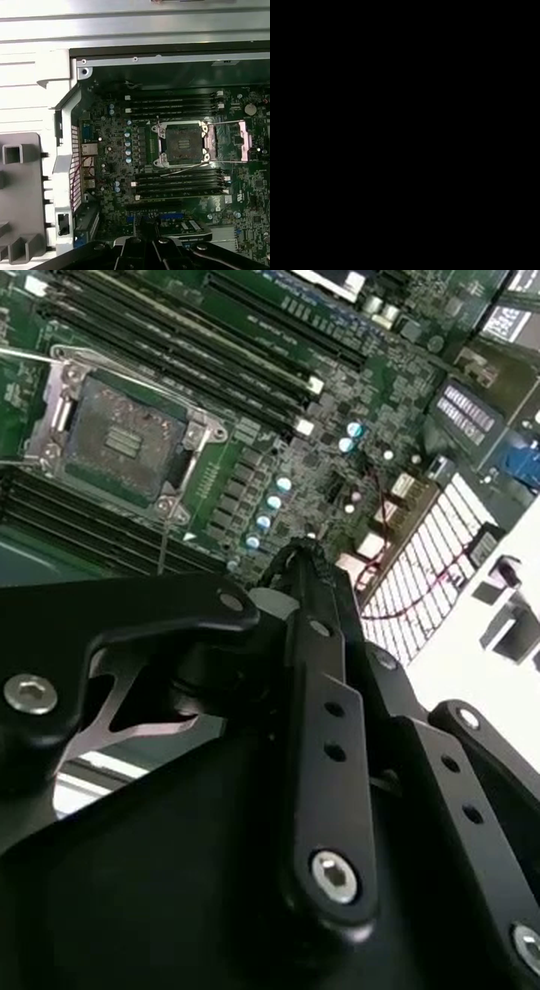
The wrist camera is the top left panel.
the motherboard socket at (x=182, y=140) z distance from camera (millimetres):
364
closer to viewer the surface at (x=156, y=48) vs the surface at (x=159, y=133):
surface at (x=156, y=48)
depth of the surface at (x=183, y=93) (millimetres):
369
which farther the surface at (x=240, y=193) vs the surface at (x=174, y=60):
surface at (x=240, y=193)
measured distance the surface at (x=156, y=48) to the motherboard socket at (x=182, y=140) (millimetres):
183
the surface at (x=207, y=196)/the surface at (x=68, y=216) closer to camera:
surface at (x=68, y=216)
Euclidean distance the surface at (x=207, y=196) to the surface at (x=183, y=93) (millimetres):
173
